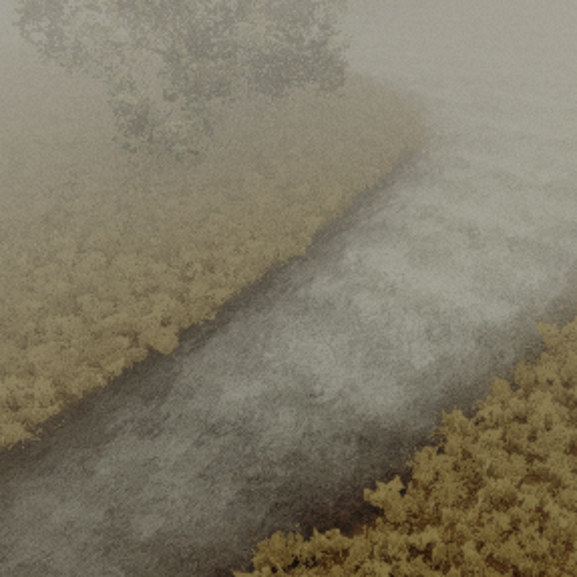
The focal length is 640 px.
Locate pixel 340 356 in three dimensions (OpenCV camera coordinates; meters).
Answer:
(1.34, 1.66, 15.70)

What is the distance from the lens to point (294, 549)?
10429mm

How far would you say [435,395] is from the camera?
1399 cm

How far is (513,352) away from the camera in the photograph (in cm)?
1489

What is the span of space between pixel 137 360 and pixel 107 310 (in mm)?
2336

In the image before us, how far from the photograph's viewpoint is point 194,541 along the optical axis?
1159 cm

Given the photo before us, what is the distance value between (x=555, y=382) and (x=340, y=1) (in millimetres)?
21913

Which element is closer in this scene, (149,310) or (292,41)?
(149,310)

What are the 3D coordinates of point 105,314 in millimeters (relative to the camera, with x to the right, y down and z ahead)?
(-4721, 677, 17939)

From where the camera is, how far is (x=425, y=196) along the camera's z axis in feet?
76.9

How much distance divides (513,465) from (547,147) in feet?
63.5

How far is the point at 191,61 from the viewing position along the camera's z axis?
23154 millimetres

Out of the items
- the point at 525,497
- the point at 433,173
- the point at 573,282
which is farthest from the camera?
the point at 433,173

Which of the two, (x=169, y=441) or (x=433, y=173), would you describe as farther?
(x=433, y=173)

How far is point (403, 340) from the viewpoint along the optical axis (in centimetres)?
1597

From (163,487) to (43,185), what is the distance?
55.0 ft

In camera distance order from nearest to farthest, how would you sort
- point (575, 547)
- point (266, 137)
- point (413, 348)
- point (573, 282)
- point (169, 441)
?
point (575, 547) < point (169, 441) < point (413, 348) < point (573, 282) < point (266, 137)

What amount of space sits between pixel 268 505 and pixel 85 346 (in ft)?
23.3

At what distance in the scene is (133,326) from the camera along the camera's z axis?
1712cm

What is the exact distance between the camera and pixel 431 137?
1136 inches

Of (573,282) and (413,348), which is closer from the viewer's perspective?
(413,348)

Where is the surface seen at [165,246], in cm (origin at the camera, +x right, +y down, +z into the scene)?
(-371, -134, 2094)

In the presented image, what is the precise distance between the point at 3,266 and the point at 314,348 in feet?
34.2
